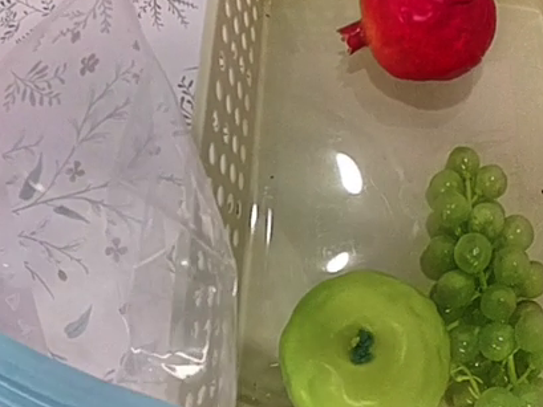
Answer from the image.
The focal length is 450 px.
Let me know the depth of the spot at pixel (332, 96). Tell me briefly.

From the lens, the spot at pixel (332, 96) is about 260 mm away.

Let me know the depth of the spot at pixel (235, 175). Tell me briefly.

From the lens, the spot at pixel (235, 175) is about 225 mm away.

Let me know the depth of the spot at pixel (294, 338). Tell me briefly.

From the lens, the spot at pixel (294, 338) is about 175 mm away.

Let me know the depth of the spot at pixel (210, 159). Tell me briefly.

From the lens, the spot at pixel (210, 159) is about 186 mm away.

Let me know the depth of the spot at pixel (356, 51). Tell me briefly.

From the lens, the spot at pixel (356, 51) is about 241 mm away.

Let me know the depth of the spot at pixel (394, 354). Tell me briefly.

From the lens, the spot at pixel (394, 354) is about 161 mm away.

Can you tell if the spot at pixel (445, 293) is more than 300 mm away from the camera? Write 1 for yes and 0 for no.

0

